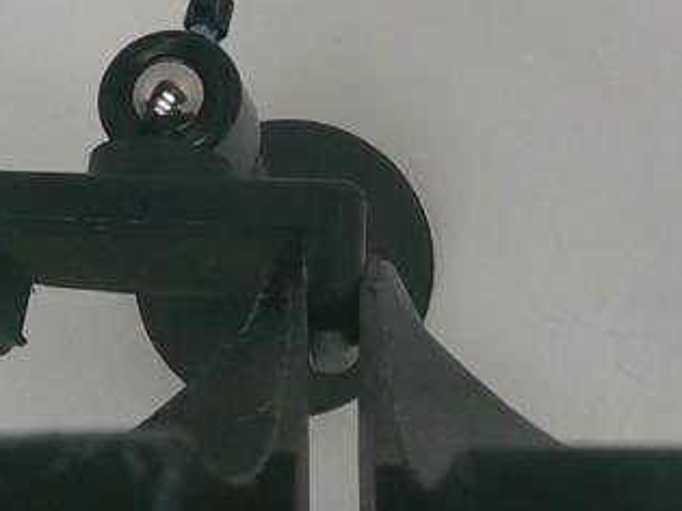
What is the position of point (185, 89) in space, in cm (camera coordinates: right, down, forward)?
(-2.8, -3.0, 15.3)

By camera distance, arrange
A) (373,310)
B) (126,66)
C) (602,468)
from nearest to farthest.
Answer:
(602,468)
(373,310)
(126,66)

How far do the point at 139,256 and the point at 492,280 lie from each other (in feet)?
0.657

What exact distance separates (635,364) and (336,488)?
117mm

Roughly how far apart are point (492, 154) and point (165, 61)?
0.200 metres

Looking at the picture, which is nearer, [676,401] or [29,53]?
[676,401]

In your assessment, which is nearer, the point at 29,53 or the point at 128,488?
the point at 128,488

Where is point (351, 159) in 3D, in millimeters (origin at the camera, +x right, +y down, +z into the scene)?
(4, -36, 316)

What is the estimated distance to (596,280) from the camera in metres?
0.319

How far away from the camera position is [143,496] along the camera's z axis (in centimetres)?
3.5

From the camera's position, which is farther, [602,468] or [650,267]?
[650,267]

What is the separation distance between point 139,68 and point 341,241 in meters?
0.054

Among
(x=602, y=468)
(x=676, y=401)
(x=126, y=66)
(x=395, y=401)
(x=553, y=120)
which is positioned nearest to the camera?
(x=602, y=468)

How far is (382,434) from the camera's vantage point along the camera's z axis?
0.275 feet

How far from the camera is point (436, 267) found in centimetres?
32.2

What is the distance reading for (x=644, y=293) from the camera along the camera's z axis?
1.040 feet

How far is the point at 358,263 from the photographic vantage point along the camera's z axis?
0.133 metres

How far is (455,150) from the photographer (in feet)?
1.088

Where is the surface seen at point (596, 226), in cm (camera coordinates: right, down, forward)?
(9.8, -1.1, 32.3)

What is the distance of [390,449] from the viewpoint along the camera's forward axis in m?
0.077

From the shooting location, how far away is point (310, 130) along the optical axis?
1.055 ft

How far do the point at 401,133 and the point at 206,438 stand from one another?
266mm

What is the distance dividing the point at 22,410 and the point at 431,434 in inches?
10.82
